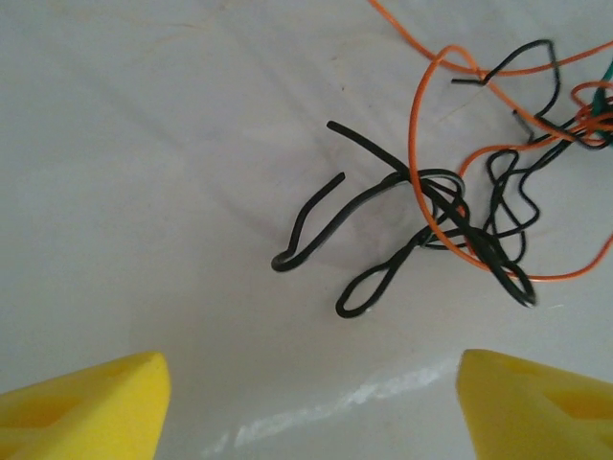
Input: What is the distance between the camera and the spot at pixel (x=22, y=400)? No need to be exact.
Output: The spot at pixel (x=22, y=400) sits about 0.07 metres away.
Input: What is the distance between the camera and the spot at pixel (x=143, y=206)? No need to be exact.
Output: The spot at pixel (x=143, y=206) sits about 0.12 metres away.
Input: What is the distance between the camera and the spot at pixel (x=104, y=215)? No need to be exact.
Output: The spot at pixel (x=104, y=215) sits about 0.12 metres away.
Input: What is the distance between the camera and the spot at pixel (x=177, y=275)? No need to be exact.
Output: The spot at pixel (x=177, y=275) sits about 0.12 metres away.
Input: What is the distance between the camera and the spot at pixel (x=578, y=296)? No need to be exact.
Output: The spot at pixel (x=578, y=296) sits about 0.15 metres away.
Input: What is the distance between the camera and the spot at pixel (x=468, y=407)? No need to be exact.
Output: The spot at pixel (x=468, y=407) sits about 0.09 metres away.
